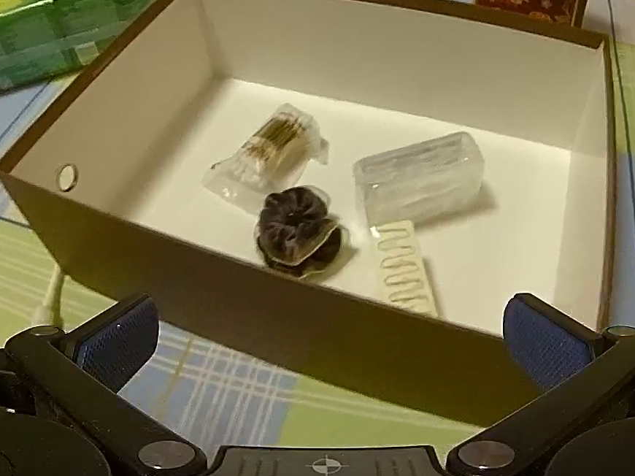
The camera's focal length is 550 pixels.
### Which side of the dark scrunchie is the midpoint between the dark scrunchie and the white ribbed strip, right or left?
right

### Reading the scene left to right like a line of text, which comes first, the white ribbed strip or the dark scrunchie?
the dark scrunchie

